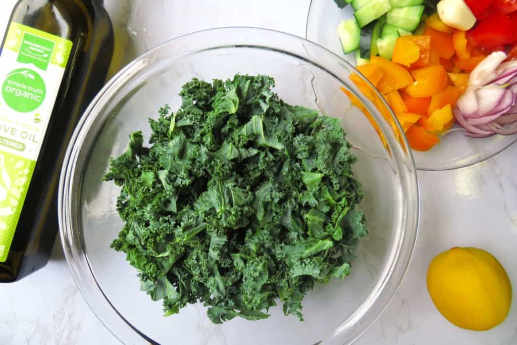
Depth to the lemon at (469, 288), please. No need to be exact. About 47 cm
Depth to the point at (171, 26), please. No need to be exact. About 52 cm
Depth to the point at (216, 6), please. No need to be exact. About 52 cm
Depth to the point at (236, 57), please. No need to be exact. About 48 cm
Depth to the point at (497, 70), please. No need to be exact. About 48 cm
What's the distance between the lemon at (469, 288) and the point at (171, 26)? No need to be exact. About 31 cm
